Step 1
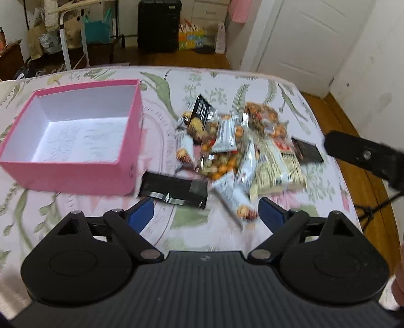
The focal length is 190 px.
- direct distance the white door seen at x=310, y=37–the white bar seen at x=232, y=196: 58.9 inches.
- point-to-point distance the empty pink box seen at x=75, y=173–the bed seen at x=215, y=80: 18.9 inches.
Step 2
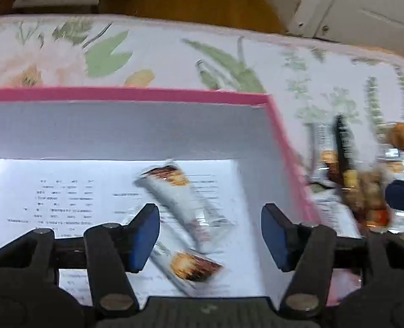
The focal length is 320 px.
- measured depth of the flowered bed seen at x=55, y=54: 15.7 inches.
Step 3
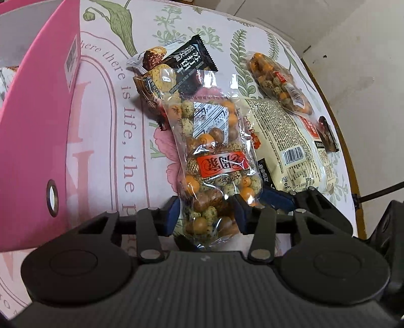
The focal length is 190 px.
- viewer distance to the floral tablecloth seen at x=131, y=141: 6.7 inches.
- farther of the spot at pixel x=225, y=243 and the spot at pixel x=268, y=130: The spot at pixel x=268, y=130.
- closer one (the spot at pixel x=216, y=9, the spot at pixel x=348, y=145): The spot at pixel x=216, y=9.
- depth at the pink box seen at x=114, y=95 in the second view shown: 9.8 inches.
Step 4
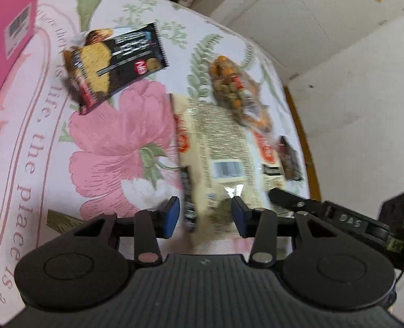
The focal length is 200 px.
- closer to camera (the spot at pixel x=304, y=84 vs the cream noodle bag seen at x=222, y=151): The cream noodle bag seen at x=222, y=151.
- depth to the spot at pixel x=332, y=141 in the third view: 9.8 inches.
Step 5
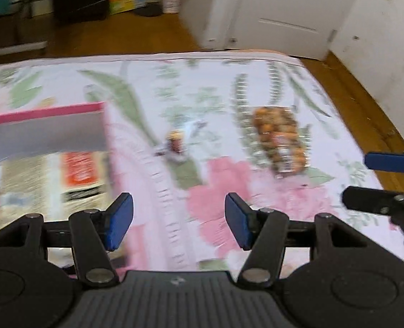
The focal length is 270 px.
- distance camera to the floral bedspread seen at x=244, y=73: 23.0 inches.
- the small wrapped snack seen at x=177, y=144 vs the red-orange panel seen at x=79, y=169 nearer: The red-orange panel.
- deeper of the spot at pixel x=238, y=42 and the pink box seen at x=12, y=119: The spot at pixel x=238, y=42.
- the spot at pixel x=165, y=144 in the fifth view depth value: 16.6 inches.
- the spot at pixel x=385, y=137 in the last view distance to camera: 55.2 inches.
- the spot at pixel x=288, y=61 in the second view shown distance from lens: 19.2 inches.
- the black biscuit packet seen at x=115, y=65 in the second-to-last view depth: 6.1 inches.
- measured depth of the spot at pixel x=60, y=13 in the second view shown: 42.4 inches.
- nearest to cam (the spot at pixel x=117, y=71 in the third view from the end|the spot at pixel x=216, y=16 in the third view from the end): The spot at pixel x=117, y=71 in the third view from the end.
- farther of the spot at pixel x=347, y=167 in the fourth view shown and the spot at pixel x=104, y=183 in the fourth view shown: The spot at pixel x=347, y=167 in the fourth view shown.
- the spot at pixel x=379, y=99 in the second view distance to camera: 19.2 inches.
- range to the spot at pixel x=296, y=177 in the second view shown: 9.3 inches.
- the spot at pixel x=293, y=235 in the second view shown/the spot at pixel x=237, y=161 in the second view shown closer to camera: The spot at pixel x=293, y=235 in the second view shown.
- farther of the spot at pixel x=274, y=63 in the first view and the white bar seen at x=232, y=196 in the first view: The spot at pixel x=274, y=63 in the first view.
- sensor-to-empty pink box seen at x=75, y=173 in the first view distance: 9.4 inches.
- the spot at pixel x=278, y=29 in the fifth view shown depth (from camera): 56.3 inches.
